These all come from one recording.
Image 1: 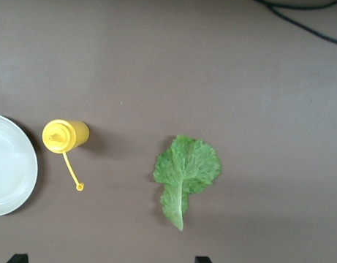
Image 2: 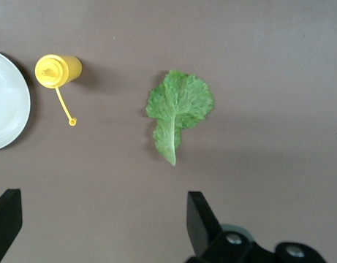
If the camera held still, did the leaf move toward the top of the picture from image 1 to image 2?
Yes.
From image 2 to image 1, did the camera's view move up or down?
Up.
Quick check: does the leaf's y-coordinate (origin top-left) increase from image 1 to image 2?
No.
